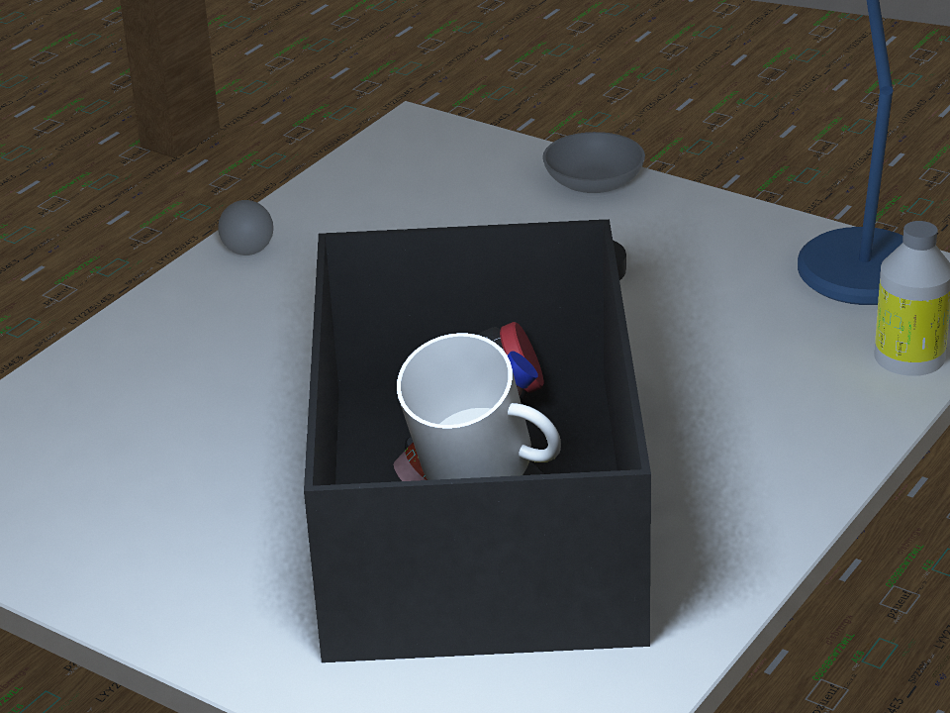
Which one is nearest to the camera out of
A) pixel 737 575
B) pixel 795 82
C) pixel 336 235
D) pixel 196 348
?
pixel 737 575

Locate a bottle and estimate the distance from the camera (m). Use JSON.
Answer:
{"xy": [913, 304], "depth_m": 1.977}

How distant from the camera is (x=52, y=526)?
6.169ft

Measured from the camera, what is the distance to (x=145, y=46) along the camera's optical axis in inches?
169.31

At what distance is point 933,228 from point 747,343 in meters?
0.214

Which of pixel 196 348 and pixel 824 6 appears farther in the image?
pixel 824 6

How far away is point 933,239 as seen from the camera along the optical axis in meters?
1.963

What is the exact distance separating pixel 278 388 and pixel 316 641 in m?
0.364

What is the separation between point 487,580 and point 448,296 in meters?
0.375

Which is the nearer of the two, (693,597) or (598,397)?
(693,597)

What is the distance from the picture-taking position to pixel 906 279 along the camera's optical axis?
197.0cm

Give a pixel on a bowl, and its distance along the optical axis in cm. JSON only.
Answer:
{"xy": [594, 161], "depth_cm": 237.3}

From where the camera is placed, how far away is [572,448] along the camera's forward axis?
6.368 feet

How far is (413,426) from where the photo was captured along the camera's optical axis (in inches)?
64.68

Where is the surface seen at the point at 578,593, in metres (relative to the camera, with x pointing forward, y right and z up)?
(1.689, 0.080, -0.184)

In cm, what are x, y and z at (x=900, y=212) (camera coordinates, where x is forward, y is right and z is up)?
(412.9, 80.6, 27.3)

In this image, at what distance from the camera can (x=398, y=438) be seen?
196.4 cm

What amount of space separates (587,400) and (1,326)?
214.2 centimetres

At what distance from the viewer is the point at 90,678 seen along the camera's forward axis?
312.2 centimetres
